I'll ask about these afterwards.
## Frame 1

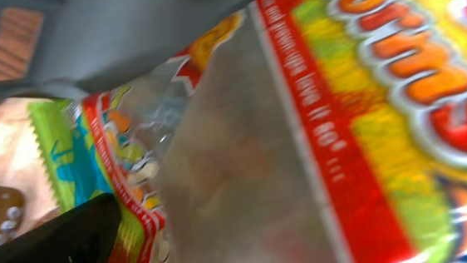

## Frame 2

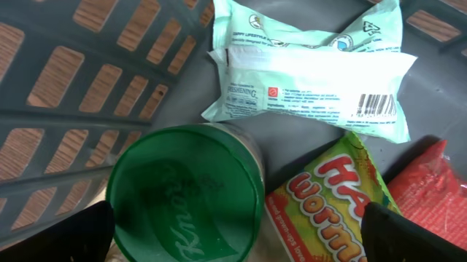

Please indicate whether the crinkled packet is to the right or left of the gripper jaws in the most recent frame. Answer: right
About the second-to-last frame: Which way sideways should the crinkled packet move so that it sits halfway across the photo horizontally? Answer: right
